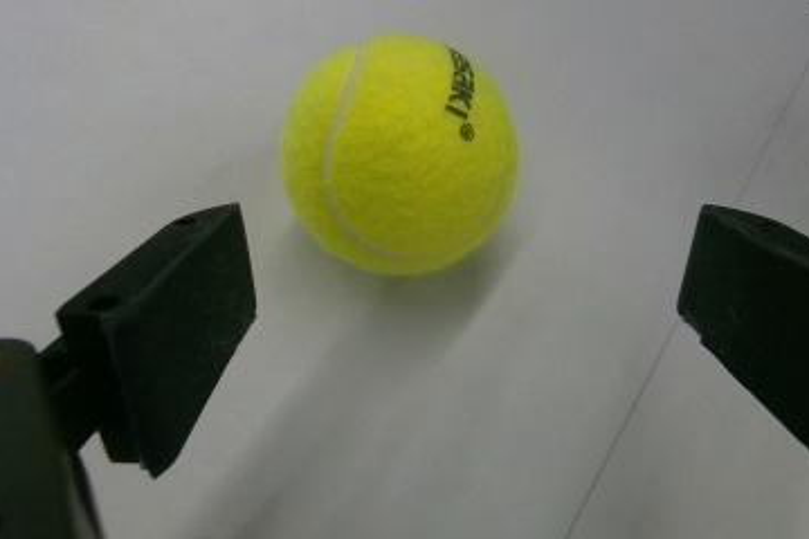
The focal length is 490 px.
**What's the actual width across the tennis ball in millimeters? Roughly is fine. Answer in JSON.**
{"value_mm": 59}

